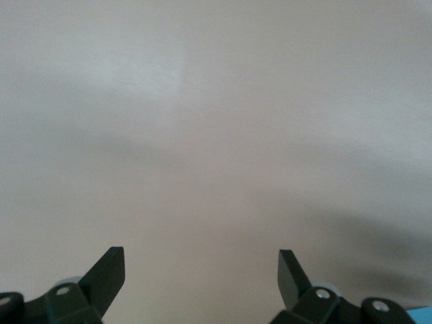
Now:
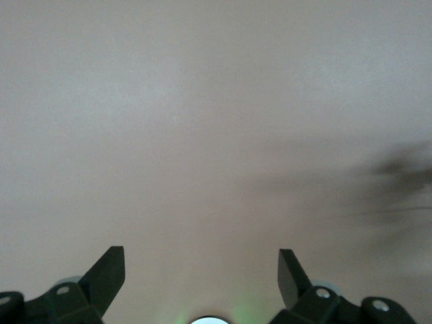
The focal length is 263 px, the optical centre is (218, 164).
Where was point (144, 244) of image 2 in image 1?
[26, 262]
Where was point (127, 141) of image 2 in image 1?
[35, 143]
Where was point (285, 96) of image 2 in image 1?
[231, 155]
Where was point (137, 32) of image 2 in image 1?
[75, 19]
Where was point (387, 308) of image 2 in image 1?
on the gripper
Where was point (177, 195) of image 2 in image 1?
[74, 223]
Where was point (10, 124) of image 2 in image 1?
out of view
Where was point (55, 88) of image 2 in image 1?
out of view
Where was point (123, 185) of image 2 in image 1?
[19, 191]
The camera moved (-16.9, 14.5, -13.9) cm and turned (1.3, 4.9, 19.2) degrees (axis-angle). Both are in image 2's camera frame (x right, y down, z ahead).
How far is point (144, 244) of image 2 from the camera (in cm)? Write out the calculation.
Match in image 1: (26, 262)
Lens distortion: small
Without the rotation = (26, 262) rotated by (-1.3, -4.9, -19.2) degrees = (36, 342)
Disparity in x = 36 − 144 = -108 px
Pixels from centre = 36 − 218 = -182 px
Depth = (focal length × move right − pixels from centre × move ahead) ÷ disparity = (263 × (-16.9) − (-182) × (-13.9)) ÷ (-108) = (-4444.7 − 2529.8) ÷ (-108) = -6974.5 ÷ (-108) = 64.6 cm
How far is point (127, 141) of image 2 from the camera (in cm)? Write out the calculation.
Match in image 1: (35, 143)
Lens distortion: small
Without the rotation = (35, 143) rotated by (-1.3, -4.9, -19.2) degrees = (4, 217)
Disparity in x = 4 − 127 = -123 px
Pixels from centre = 4 − 218 = -214 px
Depth = (focal length × move right − pixels from centre × move ahead) ÷ disparity = (263 × (-16.9) − (-214) × (-13.9)) ÷ (-123) = (-4444.7 − 2974.6) ÷ (-123) = -7419.3 ÷ (-123) = 60.3 cm
